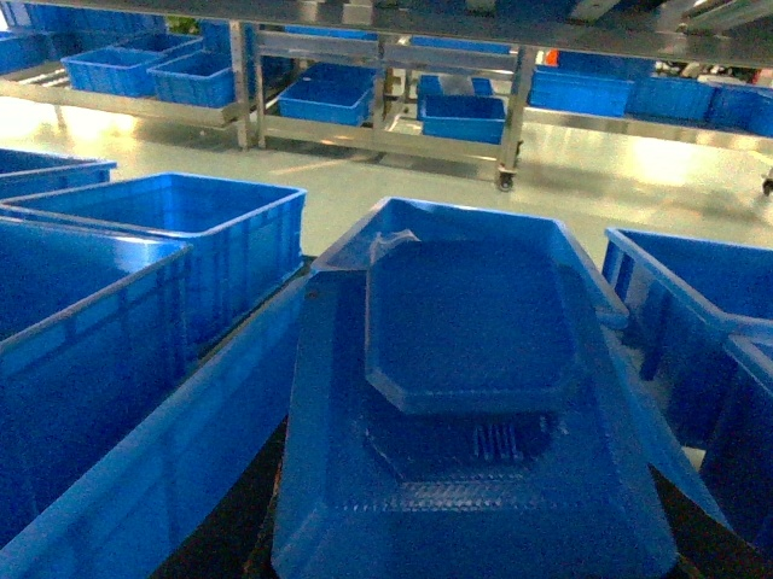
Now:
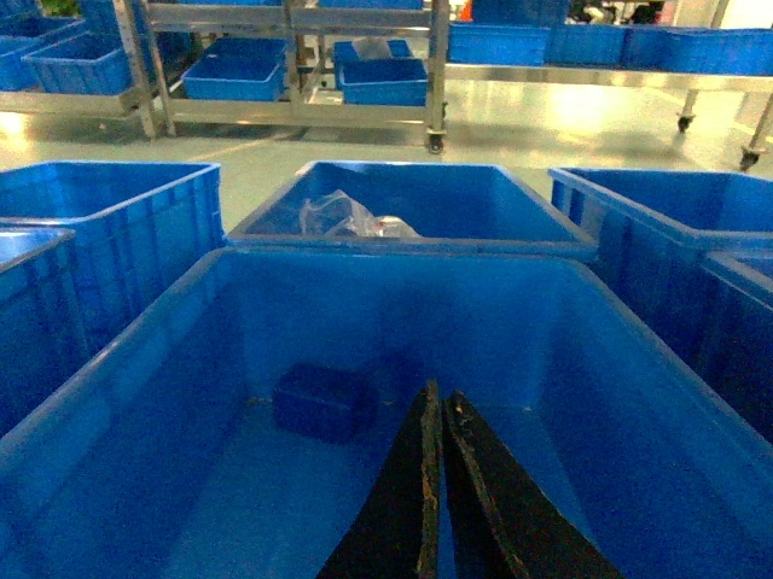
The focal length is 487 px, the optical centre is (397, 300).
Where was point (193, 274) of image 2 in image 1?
[285, 296]
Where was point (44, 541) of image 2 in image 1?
[176, 480]
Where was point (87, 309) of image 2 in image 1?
[190, 307]
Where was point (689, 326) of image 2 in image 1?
[707, 398]
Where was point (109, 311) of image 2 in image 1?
[204, 311]
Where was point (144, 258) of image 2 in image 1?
[236, 269]
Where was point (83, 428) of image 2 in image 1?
[206, 407]
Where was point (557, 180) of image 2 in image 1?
[611, 241]
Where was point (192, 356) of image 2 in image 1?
[276, 362]
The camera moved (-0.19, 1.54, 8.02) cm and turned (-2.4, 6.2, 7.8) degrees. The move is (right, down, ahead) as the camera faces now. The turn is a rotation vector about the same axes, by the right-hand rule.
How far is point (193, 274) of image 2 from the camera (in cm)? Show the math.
Same point in image 1: (285, 296)
Lens distortion: small
With the camera's turn undone = (285, 296) rotated by (2.4, -6.2, -7.8) degrees = (227, 295)
Parallax in x = 227 - 193 = 34 px
Pixels from centre = 227 - 397 = -170 px
Depth = (focal length * move right - pixels from centre * move ahead) / parallax = (487 * (-0.19) - (-170) * 8.02) / 34 = (-92.53 - (-1363.4)) / 34 = 1270.87 / 34 = 37.4 cm
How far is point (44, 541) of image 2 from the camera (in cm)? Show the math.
Same point in image 1: (176, 480)
Lens distortion: small
With the camera's turn undone = (176, 480) rotated by (2.4, -6.2, -7.8) degrees = (140, 499)
Parallax in x = 140 - 44 = 96 px
Pixels from centre = 140 - 397 = -257 px
Depth = (focal length * move right - pixels from centre * move ahead) / parallax = (487 * (-0.19) - (-257) * 8.02) / 96 = (-92.53 - (-2061.14)) / 96 = 1968.61 / 96 = 20.5 cm
